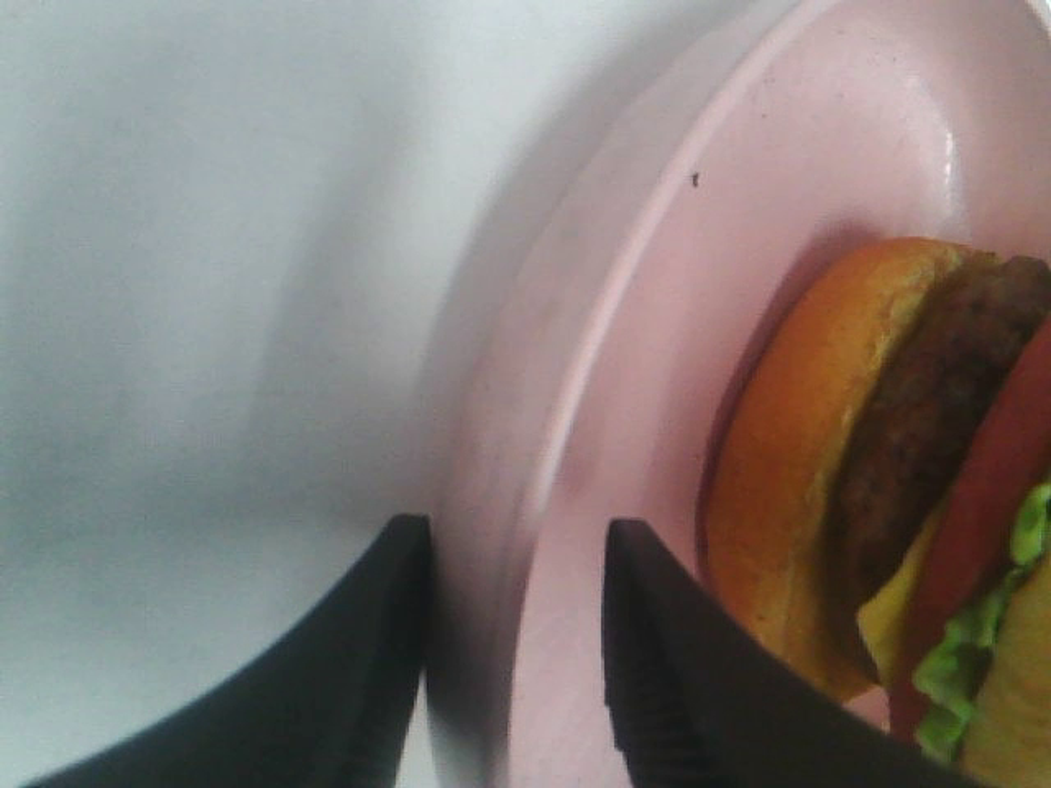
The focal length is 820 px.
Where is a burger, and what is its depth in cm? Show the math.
Location: (874, 513)
Endpoints: (874, 243), (874, 683)
Size in pixels = 683 − 243 = 440 px
Real size ≈ 8.1 cm
Depth = focal length × real size ÷ size in pixels = 820 × 8.1 ÷ 440 = 15.1 cm
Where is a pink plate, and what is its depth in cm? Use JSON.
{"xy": [877, 119], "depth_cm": 17.0}
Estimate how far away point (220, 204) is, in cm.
10.1
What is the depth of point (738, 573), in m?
0.158
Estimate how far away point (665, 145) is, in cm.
11.0
